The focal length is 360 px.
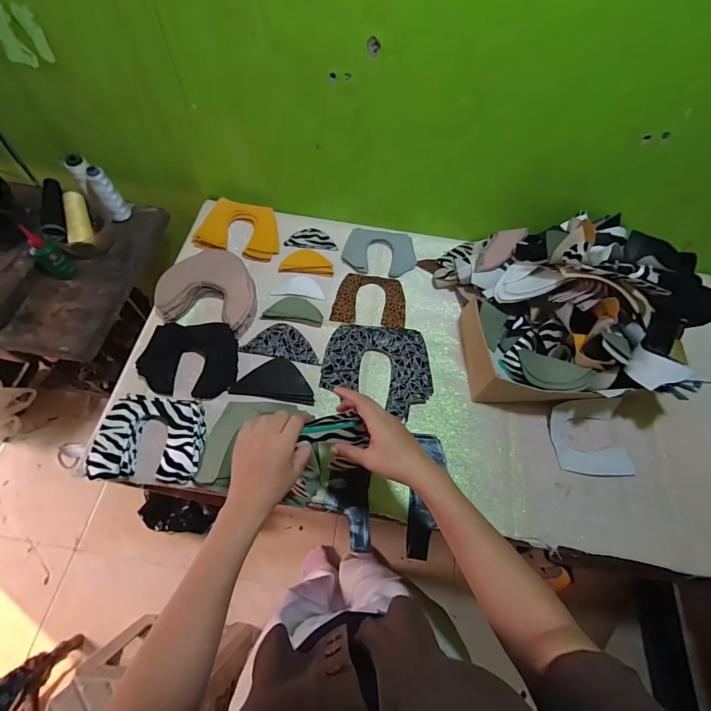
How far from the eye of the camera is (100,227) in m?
0.764

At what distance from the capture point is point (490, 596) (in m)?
0.356

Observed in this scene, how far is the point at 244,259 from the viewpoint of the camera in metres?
0.756

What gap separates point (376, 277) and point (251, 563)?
0.983m

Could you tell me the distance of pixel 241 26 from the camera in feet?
1.737

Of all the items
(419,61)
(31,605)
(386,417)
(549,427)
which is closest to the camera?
(386,417)

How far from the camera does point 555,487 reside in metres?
0.591

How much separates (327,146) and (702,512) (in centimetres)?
88.5

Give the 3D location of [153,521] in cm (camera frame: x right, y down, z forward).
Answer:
(-63.0, 51.7, 112.5)

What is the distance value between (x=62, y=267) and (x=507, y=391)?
2.751 feet

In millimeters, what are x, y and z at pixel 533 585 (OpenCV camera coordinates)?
(170, 219, 343)

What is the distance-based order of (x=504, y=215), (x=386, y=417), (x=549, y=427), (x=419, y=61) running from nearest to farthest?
(x=386, y=417) < (x=419, y=61) < (x=549, y=427) < (x=504, y=215)

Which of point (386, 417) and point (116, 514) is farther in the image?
point (116, 514)

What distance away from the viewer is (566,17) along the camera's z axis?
46.7 centimetres

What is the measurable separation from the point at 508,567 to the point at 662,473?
1.412ft

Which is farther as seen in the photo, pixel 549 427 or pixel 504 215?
pixel 504 215

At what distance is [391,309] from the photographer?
0.728m

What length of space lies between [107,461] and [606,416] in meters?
0.821

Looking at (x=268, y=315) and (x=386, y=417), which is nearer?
(x=386, y=417)

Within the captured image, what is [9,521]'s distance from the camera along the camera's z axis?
3.723 ft

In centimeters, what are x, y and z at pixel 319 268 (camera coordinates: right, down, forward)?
(-7.5, -18.3, 75.6)

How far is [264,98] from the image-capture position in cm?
61.1

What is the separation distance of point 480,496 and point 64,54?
1.003m
